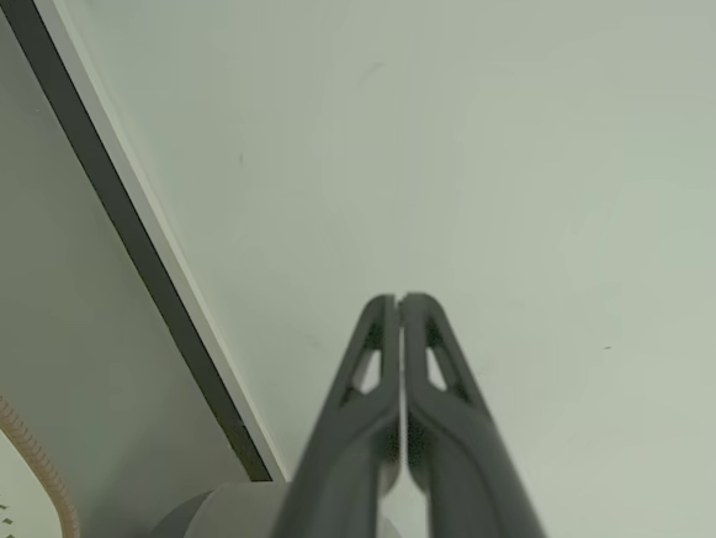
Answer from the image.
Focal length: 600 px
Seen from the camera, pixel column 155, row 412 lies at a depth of 83 centimetres.
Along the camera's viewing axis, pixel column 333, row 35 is 61 centimetres out.
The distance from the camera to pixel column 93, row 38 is 65 centimetres.
